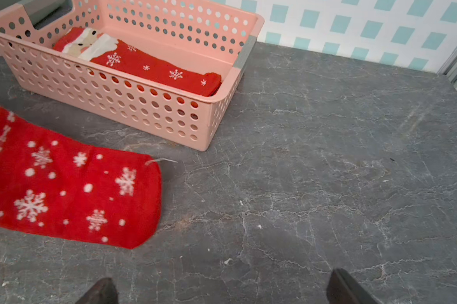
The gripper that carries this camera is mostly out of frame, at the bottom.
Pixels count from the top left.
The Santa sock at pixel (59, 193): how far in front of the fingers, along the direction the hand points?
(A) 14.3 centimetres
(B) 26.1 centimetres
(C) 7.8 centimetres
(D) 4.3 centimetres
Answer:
A
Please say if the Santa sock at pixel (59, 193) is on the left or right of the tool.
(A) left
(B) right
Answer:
A
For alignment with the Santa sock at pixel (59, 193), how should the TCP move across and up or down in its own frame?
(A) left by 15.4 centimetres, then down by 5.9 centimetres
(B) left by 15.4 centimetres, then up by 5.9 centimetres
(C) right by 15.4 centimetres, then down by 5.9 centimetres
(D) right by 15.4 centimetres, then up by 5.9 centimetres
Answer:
A
